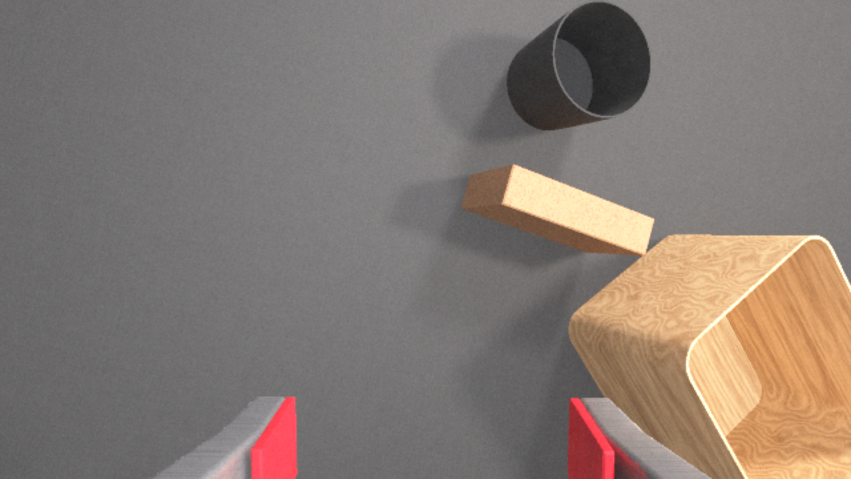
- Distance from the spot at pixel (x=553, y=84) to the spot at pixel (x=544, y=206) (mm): 65
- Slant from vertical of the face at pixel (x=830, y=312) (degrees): 0
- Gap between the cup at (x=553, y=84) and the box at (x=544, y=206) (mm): 39
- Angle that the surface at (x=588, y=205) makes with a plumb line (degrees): 90
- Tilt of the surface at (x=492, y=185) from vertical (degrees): 0
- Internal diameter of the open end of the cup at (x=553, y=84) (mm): 60
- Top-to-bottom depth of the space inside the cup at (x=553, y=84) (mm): 50
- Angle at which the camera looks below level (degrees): 71
